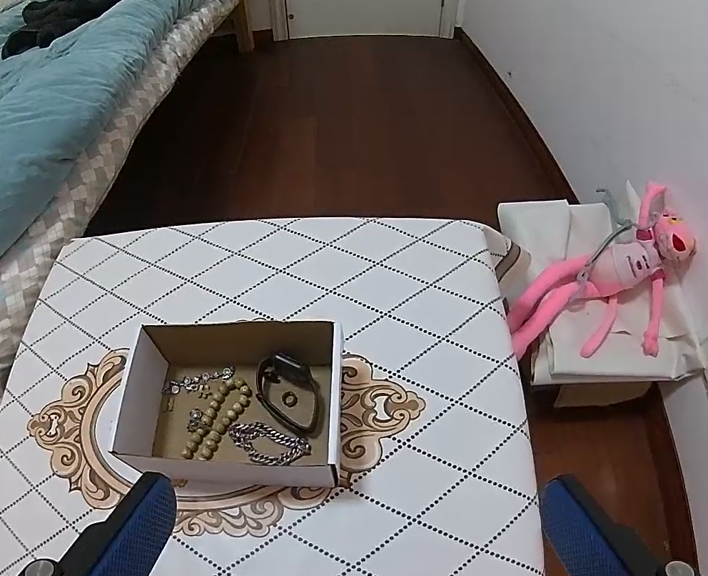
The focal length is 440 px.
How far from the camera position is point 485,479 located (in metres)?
0.340

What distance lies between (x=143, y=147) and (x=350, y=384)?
1.456 meters

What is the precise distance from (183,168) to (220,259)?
1024 millimetres

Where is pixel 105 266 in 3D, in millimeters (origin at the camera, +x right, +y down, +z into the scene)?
(-314, -36, 498)

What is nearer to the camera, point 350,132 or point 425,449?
point 425,449

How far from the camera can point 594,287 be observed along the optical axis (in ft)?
2.540

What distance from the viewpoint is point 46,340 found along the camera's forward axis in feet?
1.414

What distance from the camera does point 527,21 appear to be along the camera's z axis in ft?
4.118

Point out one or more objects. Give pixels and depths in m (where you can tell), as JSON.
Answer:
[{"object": "thin silver chain", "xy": [199, 380]}, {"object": "black wristband", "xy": [290, 401], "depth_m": 0.385}, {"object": "silver chain bracelet", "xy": [269, 441]}, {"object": "tan bead bracelet", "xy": [215, 416]}, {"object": "open white cardboard box", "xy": [129, 407], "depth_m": 0.321}, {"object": "pink plush toy", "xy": [610, 279], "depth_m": 0.748}]

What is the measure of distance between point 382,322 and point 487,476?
18.1cm

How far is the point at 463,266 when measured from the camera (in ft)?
1.591

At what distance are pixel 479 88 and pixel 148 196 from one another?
137.5 cm

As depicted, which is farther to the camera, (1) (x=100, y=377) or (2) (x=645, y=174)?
(2) (x=645, y=174)

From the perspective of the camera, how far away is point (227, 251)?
0.504 meters

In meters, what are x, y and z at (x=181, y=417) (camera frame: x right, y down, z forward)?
(-0.162, 0.117, 0.375)

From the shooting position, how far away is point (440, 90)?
1.668 meters

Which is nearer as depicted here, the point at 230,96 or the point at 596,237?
the point at 596,237

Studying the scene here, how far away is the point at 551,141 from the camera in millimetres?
1252
